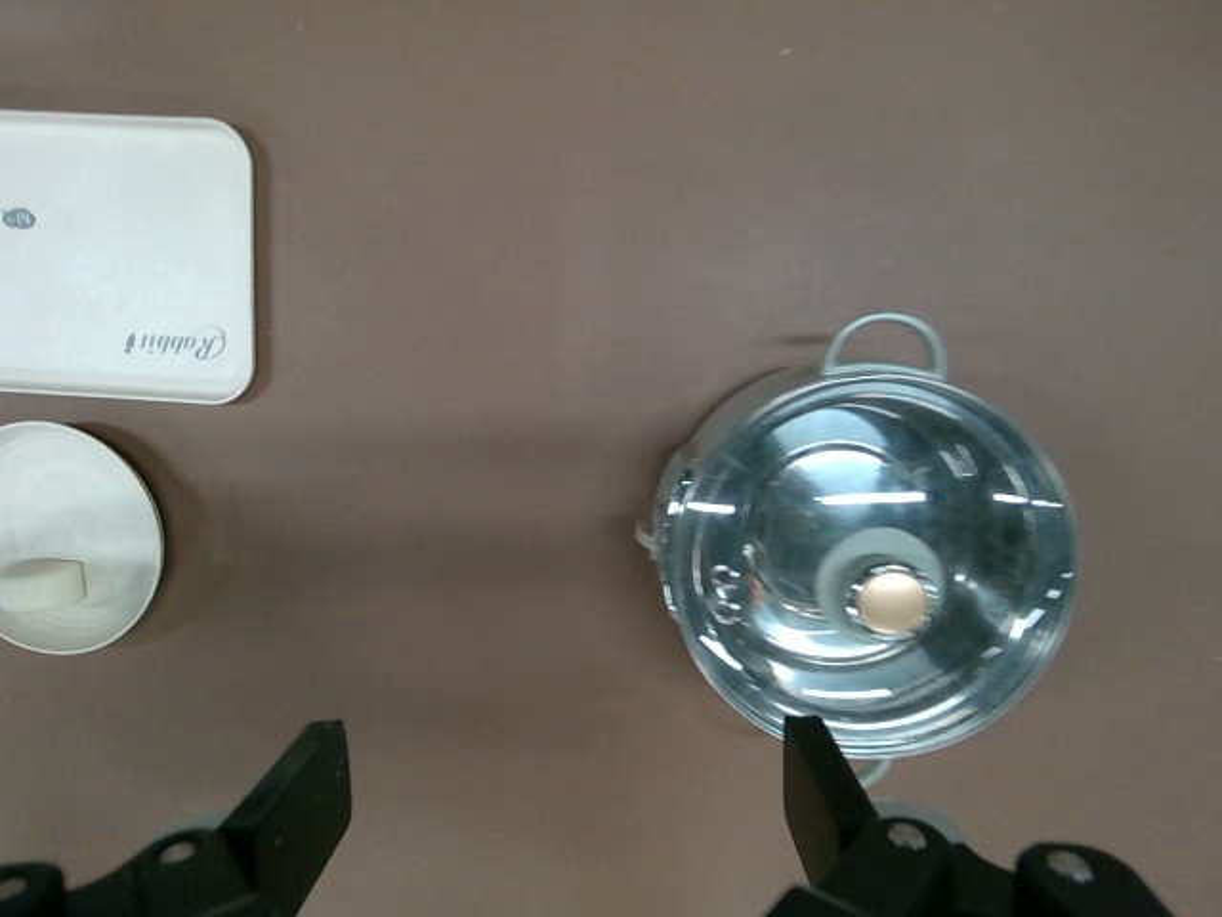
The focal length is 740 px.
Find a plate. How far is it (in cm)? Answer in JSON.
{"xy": [77, 495], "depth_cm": 61.9}
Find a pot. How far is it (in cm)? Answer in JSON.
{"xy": [871, 574], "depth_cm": 40.5}
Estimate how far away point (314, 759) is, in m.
0.13
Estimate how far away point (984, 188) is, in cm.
53.0
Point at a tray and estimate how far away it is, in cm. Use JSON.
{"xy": [115, 260], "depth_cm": 58.8}
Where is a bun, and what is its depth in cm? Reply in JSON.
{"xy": [41, 577], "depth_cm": 61.7}
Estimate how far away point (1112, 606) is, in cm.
56.6
